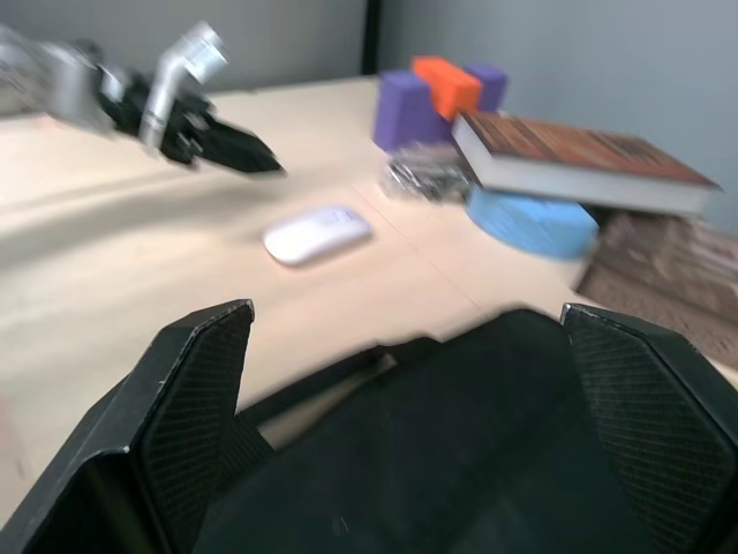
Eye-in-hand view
the surface at (188, 389) to the surface at (465, 519) dist ... 19.5 cm
the surface at (393, 350) to the surface at (46, 336) dist ... 24.8 cm
larger camera distance the surface at (36, 360) or the surface at (582, 137) ... the surface at (582, 137)
the surface at (36, 360) distance from the surface at (421, 140) ... 49.9 cm
